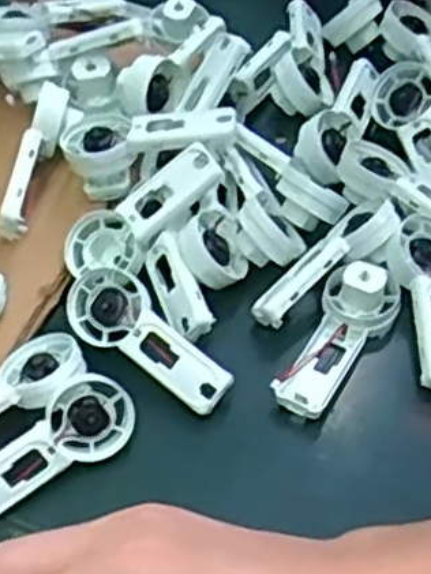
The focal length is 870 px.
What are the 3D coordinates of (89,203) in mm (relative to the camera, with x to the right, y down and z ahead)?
(-69, -45, 500)

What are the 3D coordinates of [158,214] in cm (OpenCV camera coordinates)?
(-2.9, -3.6, 46.2)

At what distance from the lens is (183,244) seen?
45.8 cm

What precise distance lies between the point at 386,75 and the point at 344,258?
5.47 inches

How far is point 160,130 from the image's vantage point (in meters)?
0.48

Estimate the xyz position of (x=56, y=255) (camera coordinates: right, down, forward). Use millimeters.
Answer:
(-84, -15, 476)

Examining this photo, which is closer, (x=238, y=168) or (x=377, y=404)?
(x=377, y=404)

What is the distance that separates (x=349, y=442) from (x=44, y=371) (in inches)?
5.95

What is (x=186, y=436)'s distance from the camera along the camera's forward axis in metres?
0.42

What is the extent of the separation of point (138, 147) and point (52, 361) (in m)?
0.13

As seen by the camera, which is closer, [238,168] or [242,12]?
[238,168]

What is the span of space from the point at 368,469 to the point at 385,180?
0.16 m

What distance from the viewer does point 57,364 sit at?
0.43m

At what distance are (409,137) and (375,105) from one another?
34mm

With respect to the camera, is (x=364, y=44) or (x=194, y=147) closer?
(x=194, y=147)

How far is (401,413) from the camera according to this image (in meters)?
0.42

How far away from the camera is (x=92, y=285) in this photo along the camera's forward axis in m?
0.46

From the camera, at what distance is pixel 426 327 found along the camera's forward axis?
0.42 meters

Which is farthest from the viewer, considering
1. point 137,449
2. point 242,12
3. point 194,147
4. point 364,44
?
point 242,12

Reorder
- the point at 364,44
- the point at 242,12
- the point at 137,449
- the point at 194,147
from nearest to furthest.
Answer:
the point at 137,449
the point at 194,147
the point at 364,44
the point at 242,12

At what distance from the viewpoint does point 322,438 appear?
1.362 feet

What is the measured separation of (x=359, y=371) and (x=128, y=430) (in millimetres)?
122

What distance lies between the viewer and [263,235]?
45.8 centimetres
